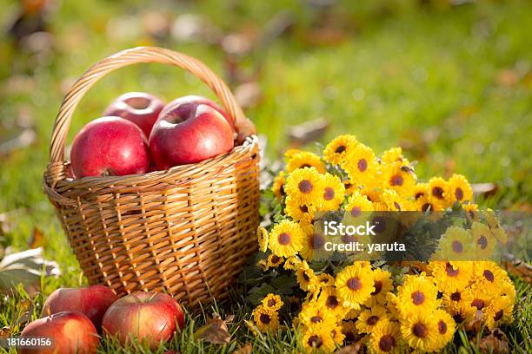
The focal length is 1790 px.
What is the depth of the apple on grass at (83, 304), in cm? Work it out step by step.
Edges: (42, 314), (116, 296)
Physical span ≈ 7.1 cm
Apparent span = sqrt((116 - 42)^2 + (314 - 296)^2) = 76 px
Distance = focal length * physical span / apparent span = 1790 * 7.1 / 76 = 167.2 cm
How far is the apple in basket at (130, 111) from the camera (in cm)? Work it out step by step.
Edges: (112, 101), (154, 122)
Physical span ≈ 4.6 cm
Apparent span = sqrt((154 - 112)^2 + (122 - 101)^2) = 47 px
Distance = focal length * physical span / apparent span = 1790 * 4.6 / 47 = 175.2 cm
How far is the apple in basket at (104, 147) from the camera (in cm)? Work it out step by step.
Edges: (69, 153), (148, 153)
Physical span ≈ 7.3 cm
Apparent span = 148 - 69 = 79 px
Distance = focal length * physical span / apparent span = 1790 * 7.3 / 79 = 165.4 cm
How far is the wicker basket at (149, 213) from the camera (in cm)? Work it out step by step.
Edges: (151, 46), (151, 290)
Physical span ≈ 22.7 cm
Apparent span = 290 - 46 = 244 px
Distance = focal length * physical span / apparent span = 1790 * 22.7 / 244 = 166.5 cm
